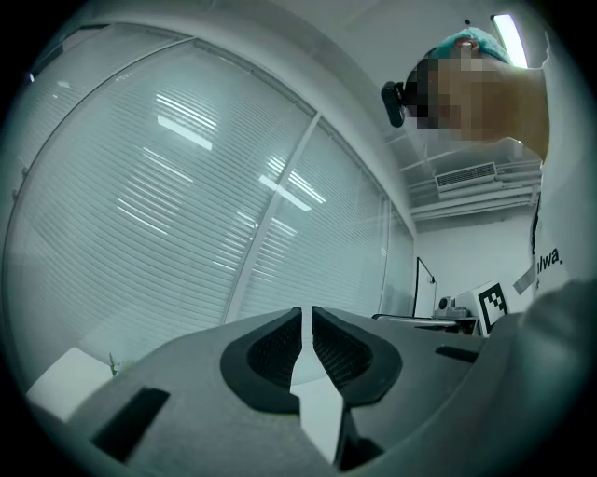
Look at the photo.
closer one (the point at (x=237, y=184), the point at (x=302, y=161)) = point at (x=237, y=184)
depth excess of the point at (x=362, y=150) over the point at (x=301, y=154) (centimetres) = 39.9
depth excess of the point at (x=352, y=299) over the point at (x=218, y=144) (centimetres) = 36.4
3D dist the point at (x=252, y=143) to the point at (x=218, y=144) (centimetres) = 14.8
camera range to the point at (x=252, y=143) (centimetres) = 53.2
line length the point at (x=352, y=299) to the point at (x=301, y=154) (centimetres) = 90.5
